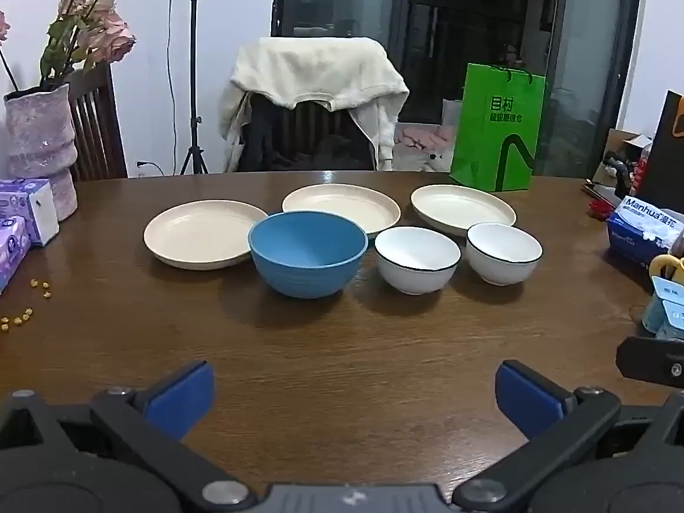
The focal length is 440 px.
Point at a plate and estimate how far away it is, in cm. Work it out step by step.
Pixel: (452, 209)
Endpoints: (411, 201), (515, 222)
Apparent size = √((515 − 411)² + (222 − 201)²) = 106 px
Actual size ≈ 20.0 cm
Depth = focal length × actual size / apparent size = 440 × 20.0 / 106 = 83.0 cm
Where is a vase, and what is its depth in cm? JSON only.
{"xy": [38, 116], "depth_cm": 56.6}
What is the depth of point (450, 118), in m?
4.028
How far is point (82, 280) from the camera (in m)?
0.546
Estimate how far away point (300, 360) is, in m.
0.469
